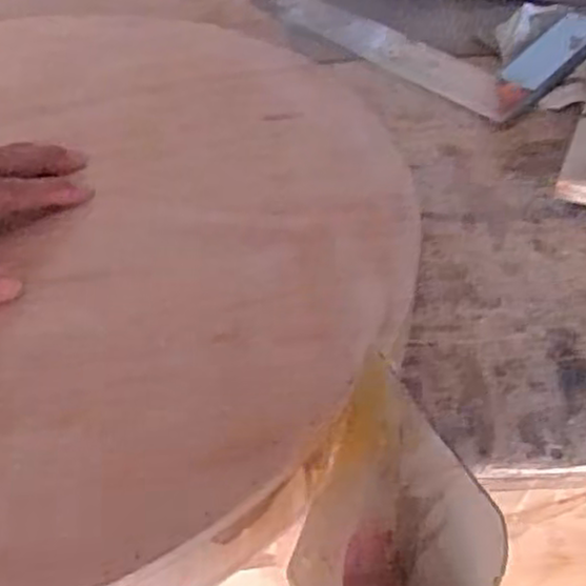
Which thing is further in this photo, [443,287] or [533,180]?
[533,180]

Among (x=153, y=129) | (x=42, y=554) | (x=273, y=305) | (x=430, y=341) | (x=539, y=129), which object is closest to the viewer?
(x=42, y=554)

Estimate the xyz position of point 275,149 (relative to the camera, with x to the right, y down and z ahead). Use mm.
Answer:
(-11, -88, 484)

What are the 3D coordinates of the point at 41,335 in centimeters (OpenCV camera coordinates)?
(-12.3, 2.1, 38.1)

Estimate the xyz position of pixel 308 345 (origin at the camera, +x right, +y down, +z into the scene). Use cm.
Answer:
(0.8, 2.5, 37.1)

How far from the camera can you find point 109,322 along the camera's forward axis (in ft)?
1.269

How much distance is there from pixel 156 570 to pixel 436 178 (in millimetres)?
329

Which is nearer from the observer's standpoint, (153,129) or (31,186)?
(31,186)

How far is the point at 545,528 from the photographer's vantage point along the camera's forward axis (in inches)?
16.32

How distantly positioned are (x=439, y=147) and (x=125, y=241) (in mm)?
242

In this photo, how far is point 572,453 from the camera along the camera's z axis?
37.8 centimetres

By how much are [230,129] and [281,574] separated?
0.275m

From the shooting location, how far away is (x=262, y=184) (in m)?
0.458

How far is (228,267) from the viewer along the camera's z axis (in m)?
0.415

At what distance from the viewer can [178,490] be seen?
0.320m

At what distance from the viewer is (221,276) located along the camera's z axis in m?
0.409

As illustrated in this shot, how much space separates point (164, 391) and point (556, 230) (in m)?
0.269

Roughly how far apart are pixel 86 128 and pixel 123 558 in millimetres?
303

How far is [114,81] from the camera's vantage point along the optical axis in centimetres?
54.8

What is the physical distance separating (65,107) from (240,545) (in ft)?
1.088

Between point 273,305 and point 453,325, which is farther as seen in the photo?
point 453,325

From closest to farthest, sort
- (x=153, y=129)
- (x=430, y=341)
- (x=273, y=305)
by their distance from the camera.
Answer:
1. (x=273, y=305)
2. (x=430, y=341)
3. (x=153, y=129)

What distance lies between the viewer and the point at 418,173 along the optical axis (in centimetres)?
53.3
